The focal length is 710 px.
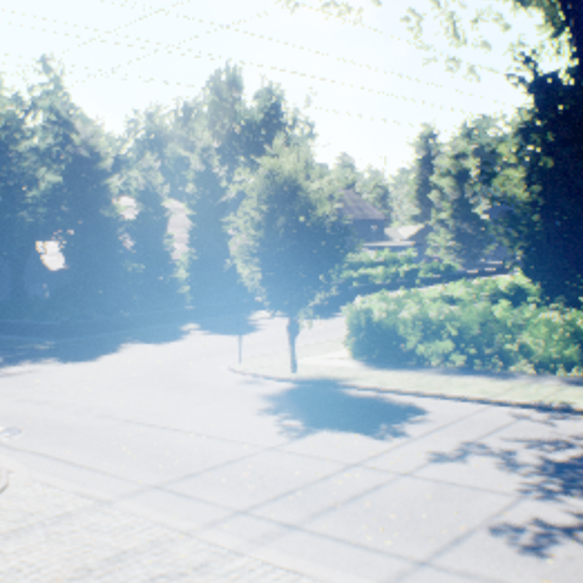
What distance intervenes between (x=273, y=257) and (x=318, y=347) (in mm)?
6906

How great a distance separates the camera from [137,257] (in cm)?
3801

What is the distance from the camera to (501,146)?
48.4 feet

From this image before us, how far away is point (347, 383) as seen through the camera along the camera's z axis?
61.8 feet

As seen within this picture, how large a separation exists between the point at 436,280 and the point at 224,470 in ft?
165

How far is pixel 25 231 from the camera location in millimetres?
35421

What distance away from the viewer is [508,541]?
29.4 feet

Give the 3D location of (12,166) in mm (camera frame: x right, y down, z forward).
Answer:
(-14081, -6314, 34138)

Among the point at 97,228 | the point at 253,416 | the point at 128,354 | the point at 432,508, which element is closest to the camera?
the point at 432,508

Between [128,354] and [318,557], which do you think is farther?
[128,354]

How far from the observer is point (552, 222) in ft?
50.3

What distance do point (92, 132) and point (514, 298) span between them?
21613mm

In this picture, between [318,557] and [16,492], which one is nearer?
[318,557]

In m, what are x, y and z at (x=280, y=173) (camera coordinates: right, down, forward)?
(-0.40, -3.37, 19.99)

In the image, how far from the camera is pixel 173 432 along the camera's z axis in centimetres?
1465

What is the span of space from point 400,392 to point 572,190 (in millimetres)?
6039

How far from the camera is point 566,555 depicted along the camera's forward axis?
8.57 metres

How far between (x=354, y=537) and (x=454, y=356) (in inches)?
501

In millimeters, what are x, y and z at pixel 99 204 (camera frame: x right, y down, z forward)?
(-10059, -4572, 35888)

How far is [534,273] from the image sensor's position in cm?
1584

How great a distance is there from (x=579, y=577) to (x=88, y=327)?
1129 inches

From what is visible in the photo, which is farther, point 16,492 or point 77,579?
point 16,492

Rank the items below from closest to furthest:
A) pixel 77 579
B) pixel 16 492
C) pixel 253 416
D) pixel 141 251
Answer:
pixel 77 579
pixel 16 492
pixel 253 416
pixel 141 251
